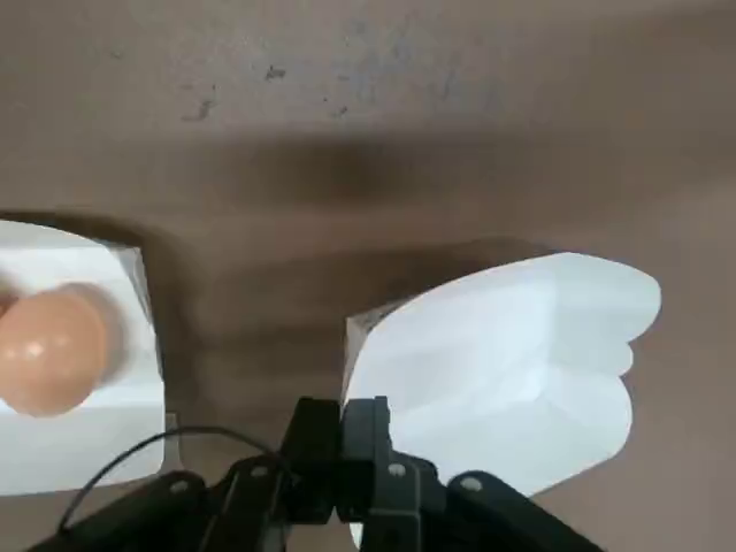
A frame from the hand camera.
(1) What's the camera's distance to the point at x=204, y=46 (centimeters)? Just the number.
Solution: 18.1
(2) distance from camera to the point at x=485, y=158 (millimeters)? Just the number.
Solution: 211
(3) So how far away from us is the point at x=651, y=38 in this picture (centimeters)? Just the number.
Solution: 20.1
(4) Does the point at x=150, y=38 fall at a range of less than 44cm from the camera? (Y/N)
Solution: Y.
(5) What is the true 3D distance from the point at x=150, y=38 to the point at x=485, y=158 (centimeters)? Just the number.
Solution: 15.3
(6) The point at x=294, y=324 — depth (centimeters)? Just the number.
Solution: 23.0
